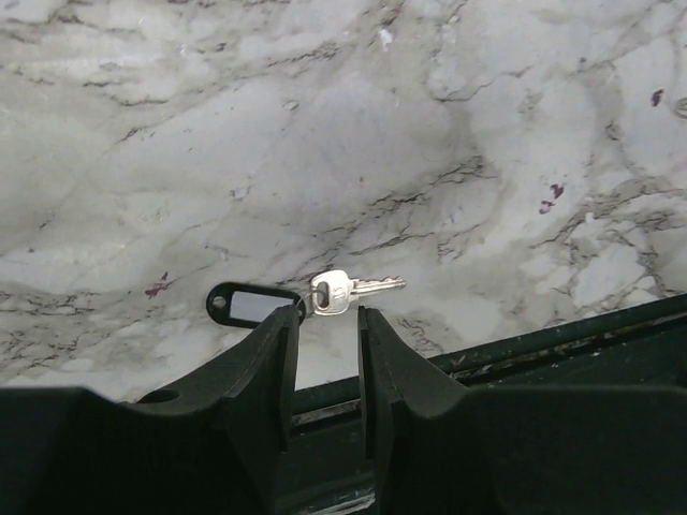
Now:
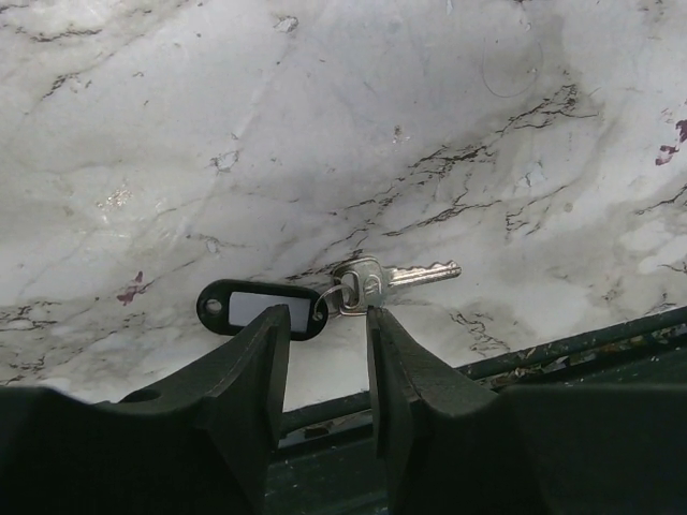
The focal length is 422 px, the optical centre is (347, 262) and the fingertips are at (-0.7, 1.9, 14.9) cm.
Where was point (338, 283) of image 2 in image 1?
[314, 289]
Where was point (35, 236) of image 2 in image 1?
[93, 240]
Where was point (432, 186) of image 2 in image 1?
[384, 219]
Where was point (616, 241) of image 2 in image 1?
[517, 268]
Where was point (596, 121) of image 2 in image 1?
[497, 181]
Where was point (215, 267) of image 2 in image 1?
[223, 272]
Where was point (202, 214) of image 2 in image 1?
[218, 230]
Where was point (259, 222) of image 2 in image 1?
[259, 239]
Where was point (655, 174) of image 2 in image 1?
[540, 220]
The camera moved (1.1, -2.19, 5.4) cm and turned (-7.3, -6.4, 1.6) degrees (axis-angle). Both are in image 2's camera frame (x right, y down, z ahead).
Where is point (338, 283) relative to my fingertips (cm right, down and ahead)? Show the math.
In image 1: (314, 289)
Lens distortion: small
With the camera's turn undone = (314, 289) rotated by (7.3, 6.4, -1.6) degrees = (361, 235)
Disparity in y = 235 - 283 = -48 px
Pixels from centre = 235 - 262 = -27 px
Depth = (focal length * move down - pixels from centre * move ahead) / disparity = (422 * (-2.19) - (-27) * 5.4) / (-48) = (-924.18 - (-145.8)) / (-48) = -778.38 / (-48) = 16.2 cm
Right of the camera = (x - centre x) * depth / focal length = (338 - 347) * 16.2 / 422 = -0.3 cm
Down from the camera = (y - centre y) * depth / focal length = (283 - 262) * 16.2 / 422 = 0.8 cm
From the fingertips = (right, down, depth) - fingertips = (-0.3, 0.8, 16.2) - (-0.7, 1.9, 14.9) = (0.4, -1.1, 1.3) cm
Would the fingertips close on that exact spot? no
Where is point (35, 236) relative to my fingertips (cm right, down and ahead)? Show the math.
In image 1: (93, 240)
Lens distortion: small
With the camera's turn undone = (93, 240) rotated by (7.3, 6.4, -1.6) degrees = (149, 194)
Disparity in x = 149 - 35 = 114 px
Pixels from centre = 149 - 347 = -198 px
Depth = (focal length * move right - pixels from centre * move ahead) / disparity = (422 * 1.1 - (-198) * 5.4) / 114 = (464.2 - (-1069.2)) / 114 = 1533.4 / 114 = 13.5 cm
Right of the camera = (x - centre x) * depth / focal length = (35 - 347) * 13.5 / 422 = -10.0 cm
Down from the camera = (y - centre y) * depth / focal length = (236 - 262) * 13.5 / 422 = -0.8 cm
From the fingertips = (right, down, depth) - fingertips = (-10.0, -0.8, 13.5) - (-0.7, 1.9, 14.9) = (-9.3, -2.7, -1.4) cm
Would the fingertips close on that exact spot? no
